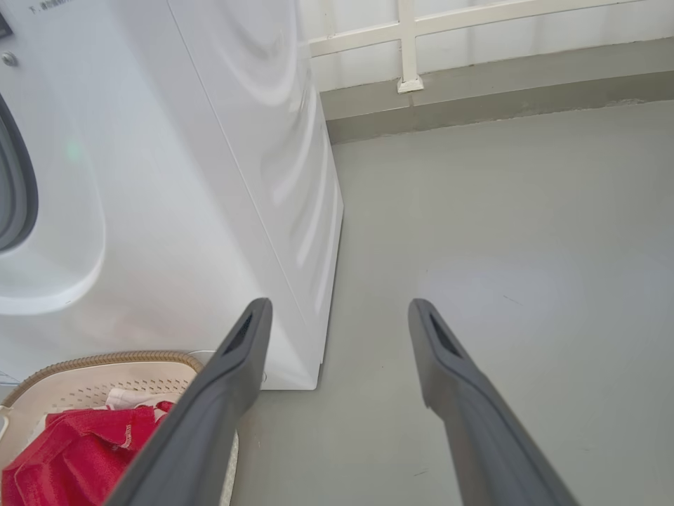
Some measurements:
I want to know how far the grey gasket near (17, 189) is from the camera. around 26.2 centimeters
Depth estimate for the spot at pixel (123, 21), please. around 16.6 centimeters
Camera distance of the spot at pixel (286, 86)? around 39.7 centimeters
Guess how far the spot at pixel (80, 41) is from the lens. around 16.9 centimeters
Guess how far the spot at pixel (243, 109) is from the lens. around 28.4 centimeters
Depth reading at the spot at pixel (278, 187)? around 35.2 centimeters
